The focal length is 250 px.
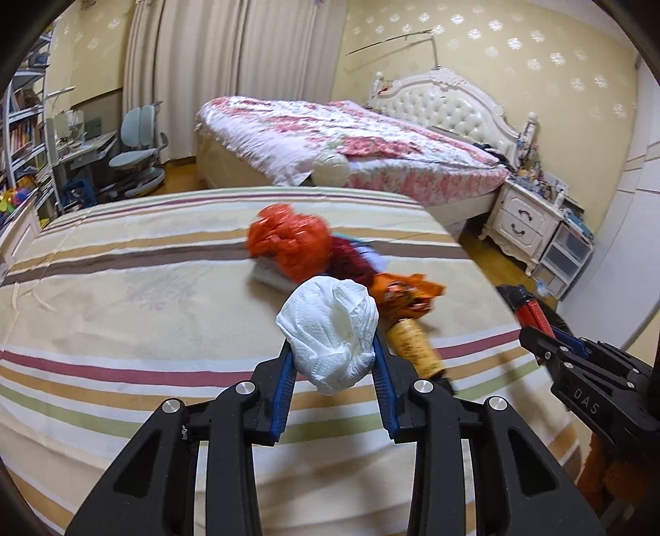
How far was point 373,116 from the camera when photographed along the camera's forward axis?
1.922 meters

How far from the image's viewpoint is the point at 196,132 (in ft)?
5.304

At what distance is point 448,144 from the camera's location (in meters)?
1.398

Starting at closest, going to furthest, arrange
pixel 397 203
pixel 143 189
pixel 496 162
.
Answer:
pixel 397 203
pixel 496 162
pixel 143 189

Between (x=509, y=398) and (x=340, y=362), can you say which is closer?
(x=340, y=362)

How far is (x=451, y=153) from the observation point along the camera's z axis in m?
1.120

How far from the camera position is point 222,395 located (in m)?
0.071

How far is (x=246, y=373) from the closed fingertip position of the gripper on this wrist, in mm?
70

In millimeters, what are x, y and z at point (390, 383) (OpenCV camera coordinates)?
(20, 38, 82)

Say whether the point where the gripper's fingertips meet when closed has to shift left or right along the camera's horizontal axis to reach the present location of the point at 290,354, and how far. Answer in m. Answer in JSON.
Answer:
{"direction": "left", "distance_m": 0.018}

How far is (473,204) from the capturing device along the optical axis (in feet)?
4.471

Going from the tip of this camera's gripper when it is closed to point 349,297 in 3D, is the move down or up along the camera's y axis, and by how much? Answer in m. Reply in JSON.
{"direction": "up", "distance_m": 0.026}

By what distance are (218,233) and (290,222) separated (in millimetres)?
130

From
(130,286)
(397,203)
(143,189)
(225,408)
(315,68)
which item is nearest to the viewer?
(225,408)

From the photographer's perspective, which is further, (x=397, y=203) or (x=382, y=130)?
(x=382, y=130)

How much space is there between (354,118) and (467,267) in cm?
172.9

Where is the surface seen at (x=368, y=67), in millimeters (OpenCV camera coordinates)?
(440, -2663, 2356)

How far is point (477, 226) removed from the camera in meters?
1.825

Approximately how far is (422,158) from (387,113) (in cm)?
204.6

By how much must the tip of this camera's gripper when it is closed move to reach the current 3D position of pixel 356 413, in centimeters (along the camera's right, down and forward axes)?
(1.5, 5.3, 1.5)

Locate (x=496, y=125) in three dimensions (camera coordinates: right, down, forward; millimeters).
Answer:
(1421, -1330, 1576)

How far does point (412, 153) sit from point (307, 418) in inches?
38.76

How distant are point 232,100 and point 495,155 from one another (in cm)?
204.4

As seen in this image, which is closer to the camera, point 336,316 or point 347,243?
point 336,316

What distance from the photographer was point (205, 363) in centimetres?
15.4

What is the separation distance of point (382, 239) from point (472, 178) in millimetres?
1175

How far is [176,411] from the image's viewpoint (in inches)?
2.38
